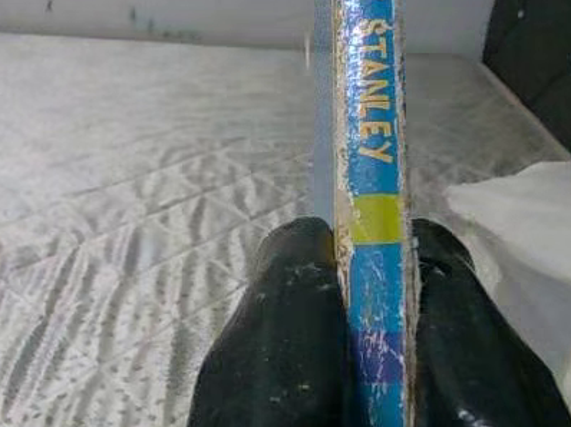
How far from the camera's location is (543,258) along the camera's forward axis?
0.545m

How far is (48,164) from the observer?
2.871ft

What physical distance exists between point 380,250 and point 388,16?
36 mm

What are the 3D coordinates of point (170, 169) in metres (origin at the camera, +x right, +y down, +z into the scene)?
(-0.171, -0.065, 0.876)

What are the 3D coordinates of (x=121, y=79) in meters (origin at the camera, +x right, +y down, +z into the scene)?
(-0.318, -0.261, 1.151)

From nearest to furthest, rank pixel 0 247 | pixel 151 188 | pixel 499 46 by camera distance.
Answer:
1. pixel 0 247
2. pixel 151 188
3. pixel 499 46

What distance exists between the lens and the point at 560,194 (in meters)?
0.616

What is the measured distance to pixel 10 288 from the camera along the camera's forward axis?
0.651 m

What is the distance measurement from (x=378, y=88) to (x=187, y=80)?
1131 mm

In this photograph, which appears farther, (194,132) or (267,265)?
(194,132)

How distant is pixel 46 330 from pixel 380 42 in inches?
23.50

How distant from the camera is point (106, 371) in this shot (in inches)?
22.13

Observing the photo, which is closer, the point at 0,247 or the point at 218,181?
the point at 0,247

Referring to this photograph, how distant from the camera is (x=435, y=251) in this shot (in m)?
0.075

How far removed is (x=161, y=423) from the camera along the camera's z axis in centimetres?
51.8

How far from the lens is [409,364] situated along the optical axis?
0.211 feet

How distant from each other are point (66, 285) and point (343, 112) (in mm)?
638

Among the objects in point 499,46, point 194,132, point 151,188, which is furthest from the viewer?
point 499,46

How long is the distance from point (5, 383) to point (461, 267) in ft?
1.871

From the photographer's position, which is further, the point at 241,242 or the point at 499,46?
the point at 499,46

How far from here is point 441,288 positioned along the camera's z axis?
0.069 meters

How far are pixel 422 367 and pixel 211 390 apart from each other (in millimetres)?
23

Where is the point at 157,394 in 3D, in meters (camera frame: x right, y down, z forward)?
(-0.117, 0.167, 0.542)
